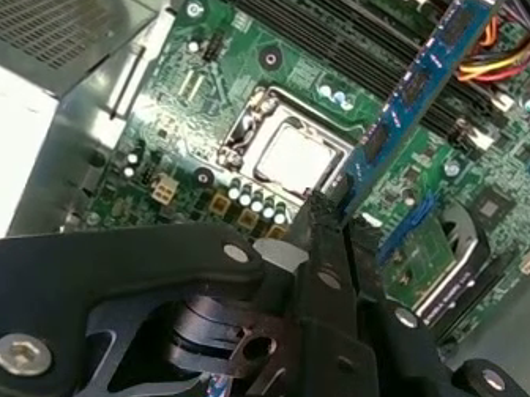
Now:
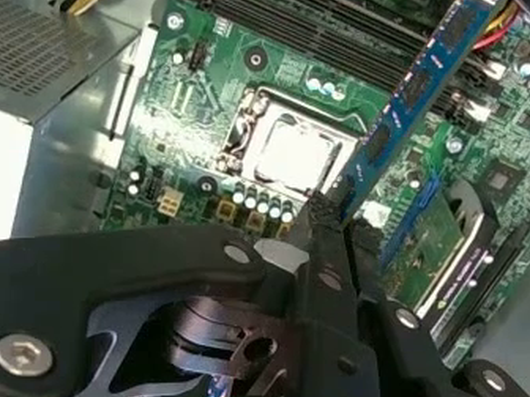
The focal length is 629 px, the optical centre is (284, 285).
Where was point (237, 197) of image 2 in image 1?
[233, 193]
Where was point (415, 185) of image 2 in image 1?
[410, 202]
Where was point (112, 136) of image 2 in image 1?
[113, 115]
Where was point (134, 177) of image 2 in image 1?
[132, 159]
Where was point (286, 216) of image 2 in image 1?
[278, 217]
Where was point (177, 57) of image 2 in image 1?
[193, 45]
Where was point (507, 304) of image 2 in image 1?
[479, 329]
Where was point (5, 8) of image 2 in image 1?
out of view
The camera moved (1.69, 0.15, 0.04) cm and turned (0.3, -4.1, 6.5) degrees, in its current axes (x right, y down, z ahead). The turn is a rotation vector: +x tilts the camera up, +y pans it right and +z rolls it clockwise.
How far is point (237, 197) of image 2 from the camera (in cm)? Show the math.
In image 1: (233, 193)
Lens distortion: small
Corrected for the turn = (233, 193) rotated by (-0.3, 4.1, -6.5) degrees = (268, 200)
Shift in x = 268 − 237 = 31 px
Pixels from centre = 268 − 284 = -16 px
Depth = (focal length × move right − pixels from centre × move ahead) ÷ shift = (629 × 1.69 − (-16) × 0.04) ÷ 31 = (1063.01 − (-0.64)) ÷ 31 = 1063.65 ÷ 31 = 34.3 cm
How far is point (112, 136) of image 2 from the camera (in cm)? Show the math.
In image 1: (113, 115)
Lens distortion: small
Corrected for the turn = (113, 115) rotated by (-0.3, 4.1, -6.5) degrees = (143, 139)
Shift in x = 143 − 112 = 31 px
Pixels from centre = 143 − 284 = -141 px
Depth = (focal length × move right − pixels from centre × move ahead) ÷ shift = (629 × 1.69 − (-141) × 0.04) ÷ 31 = (1063.01 − (-5.64)) ÷ 31 = 1068.65 ÷ 31 = 34.5 cm
